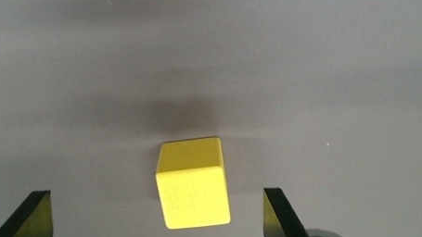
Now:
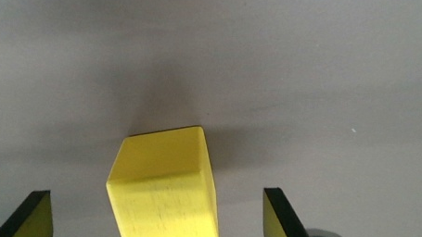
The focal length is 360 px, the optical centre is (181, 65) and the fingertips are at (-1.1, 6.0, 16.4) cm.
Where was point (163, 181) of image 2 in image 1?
[195, 174]
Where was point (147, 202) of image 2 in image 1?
[183, 188]
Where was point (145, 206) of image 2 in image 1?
[181, 191]
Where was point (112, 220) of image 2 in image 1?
[157, 201]
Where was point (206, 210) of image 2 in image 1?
[223, 194]
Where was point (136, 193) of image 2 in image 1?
[176, 182]
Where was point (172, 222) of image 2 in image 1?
[199, 202]
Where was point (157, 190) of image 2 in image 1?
[190, 180]
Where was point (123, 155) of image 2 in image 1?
[164, 154]
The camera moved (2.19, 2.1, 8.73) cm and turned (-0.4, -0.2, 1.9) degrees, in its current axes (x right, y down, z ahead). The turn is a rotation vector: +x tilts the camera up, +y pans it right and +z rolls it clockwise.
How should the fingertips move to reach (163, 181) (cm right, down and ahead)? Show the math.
Same point in image 1: (195, 174)
Lens distortion: small
Corrected for the turn = (195, 174) rotated by (0.4, 0.2, -1.9) degrees = (200, 171)
Disparity in x = 200 − 163 = 37 px
Pixels from centre = 200 − 181 = 19 px
Depth = (focal length × move right − pixels from centre × move ahead) / disparity = (360 × 2.19 − 19 × 8.73) / 37 = (788.4 − 165.87) / 37 = 622.53 / 37 = 16.8 cm
Right of the camera = (x − centre x) × depth / focal length = (163 − 181) × 16.8 / 360 = -0.8 cm
Down from the camera = (y − centre y) × depth / focal length = (181 − 65) × 16.8 / 360 = 5.4 cm
Offset = (right, down, depth) − fingertips = (-0.8, 5.4, 16.8) − (-1.1, 6.0, 16.4) = (0.3, -0.6, 0.4) cm
Between the fingers? yes
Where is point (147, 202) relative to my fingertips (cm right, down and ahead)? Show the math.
Same point in image 1: (183, 188)
Lens distortion: small
Corrected for the turn = (183, 188) rotated by (0.4, 0.2, -1.9) degrees = (188, 185)
Disparity in x = 188 − 147 = 41 px
Pixels from centre = 188 − 181 = 7 px
Depth = (focal length × move right − pixels from centre × move ahead) / disparity = (360 × 2.19 − 7 × 8.73) / 41 = (788.4 − 61.11) / 41 = 727.29 / 41 = 17.7 cm
Right of the camera = (x − centre x) × depth / focal length = (147 − 181) × 17.7 / 360 = -1.7 cm
Down from the camera = (y − centre y) × depth / focal length = (202 − 65) × 17.7 / 360 = 6.7 cm
Offset = (right, down, depth) − fingertips = (-1.7, 6.7, 17.7) − (-1.1, 6.0, 16.4) = (-0.6, 0.7, 1.3) cm
Between the fingers? maybe
